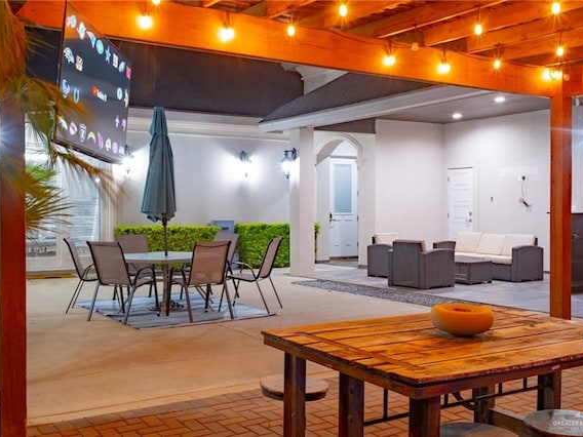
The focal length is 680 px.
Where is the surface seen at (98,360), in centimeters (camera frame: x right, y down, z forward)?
(-155, 114, 538)

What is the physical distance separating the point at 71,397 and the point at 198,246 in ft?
8.97

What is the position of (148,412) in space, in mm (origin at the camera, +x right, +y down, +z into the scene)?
(-854, 1161, 4021)

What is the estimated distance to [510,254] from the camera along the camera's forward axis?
11499mm

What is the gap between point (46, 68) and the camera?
5.67 meters

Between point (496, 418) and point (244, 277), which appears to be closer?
point (496, 418)

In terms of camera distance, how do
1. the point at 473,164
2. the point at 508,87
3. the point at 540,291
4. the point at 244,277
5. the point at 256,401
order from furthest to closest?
the point at 473,164, the point at 540,291, the point at 244,277, the point at 508,87, the point at 256,401

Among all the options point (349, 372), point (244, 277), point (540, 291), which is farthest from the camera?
point (540, 291)

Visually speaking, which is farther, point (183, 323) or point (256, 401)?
point (183, 323)

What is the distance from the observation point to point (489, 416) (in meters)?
3.47

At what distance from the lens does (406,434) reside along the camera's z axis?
369 cm

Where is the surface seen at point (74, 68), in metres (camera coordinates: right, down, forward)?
(-1.18, -0.82, 3.66)

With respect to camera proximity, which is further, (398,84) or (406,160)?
(406,160)

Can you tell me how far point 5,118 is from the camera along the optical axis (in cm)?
351

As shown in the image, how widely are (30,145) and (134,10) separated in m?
1.25

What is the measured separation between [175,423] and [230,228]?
9983mm

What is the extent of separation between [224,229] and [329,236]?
306 centimetres

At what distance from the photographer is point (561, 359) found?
2.55 metres

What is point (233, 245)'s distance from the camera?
9327mm

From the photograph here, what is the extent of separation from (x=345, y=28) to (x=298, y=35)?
0.51m

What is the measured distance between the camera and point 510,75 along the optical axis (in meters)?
6.38

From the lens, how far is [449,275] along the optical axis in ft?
34.4

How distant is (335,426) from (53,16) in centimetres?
286
